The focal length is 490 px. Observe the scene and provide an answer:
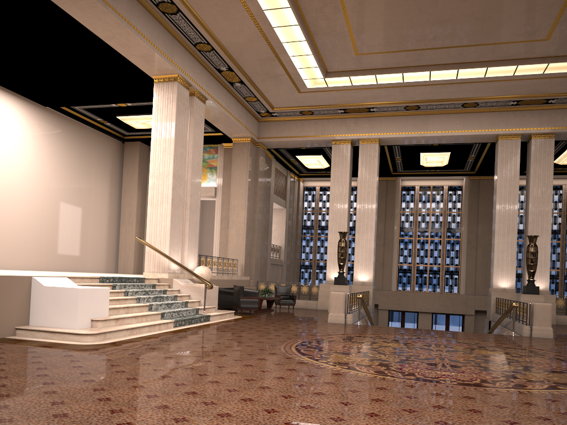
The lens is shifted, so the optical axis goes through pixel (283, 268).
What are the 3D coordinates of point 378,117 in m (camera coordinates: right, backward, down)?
(3.45, -17.70, -5.48)

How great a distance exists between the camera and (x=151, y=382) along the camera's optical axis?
4998 mm

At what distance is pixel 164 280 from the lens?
12.8m

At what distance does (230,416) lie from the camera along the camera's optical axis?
3938 millimetres

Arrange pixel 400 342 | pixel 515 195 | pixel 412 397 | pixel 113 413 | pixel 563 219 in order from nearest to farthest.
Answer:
1. pixel 113 413
2. pixel 412 397
3. pixel 400 342
4. pixel 515 195
5. pixel 563 219

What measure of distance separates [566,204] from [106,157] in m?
20.5

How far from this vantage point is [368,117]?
1780 cm

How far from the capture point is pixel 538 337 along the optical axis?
11.4 m

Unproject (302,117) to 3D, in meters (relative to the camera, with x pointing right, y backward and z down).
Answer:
(0.72, -18.42, -5.72)

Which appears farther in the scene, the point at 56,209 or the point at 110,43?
the point at 56,209

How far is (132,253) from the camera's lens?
19660mm

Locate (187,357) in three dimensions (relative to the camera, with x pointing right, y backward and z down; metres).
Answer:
(-1.30, -6.59, 1.20)

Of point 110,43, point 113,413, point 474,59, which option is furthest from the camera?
point 474,59

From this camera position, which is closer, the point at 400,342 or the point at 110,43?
the point at 400,342

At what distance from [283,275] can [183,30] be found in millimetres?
13354

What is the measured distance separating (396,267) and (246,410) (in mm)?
20931

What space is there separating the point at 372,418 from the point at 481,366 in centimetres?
359

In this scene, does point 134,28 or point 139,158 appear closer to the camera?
point 134,28

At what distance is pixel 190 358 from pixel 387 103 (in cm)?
1326

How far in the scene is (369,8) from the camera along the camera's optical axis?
11.3m

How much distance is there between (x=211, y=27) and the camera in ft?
40.2

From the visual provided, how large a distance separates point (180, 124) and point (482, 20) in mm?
7919

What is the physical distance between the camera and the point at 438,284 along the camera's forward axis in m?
24.2
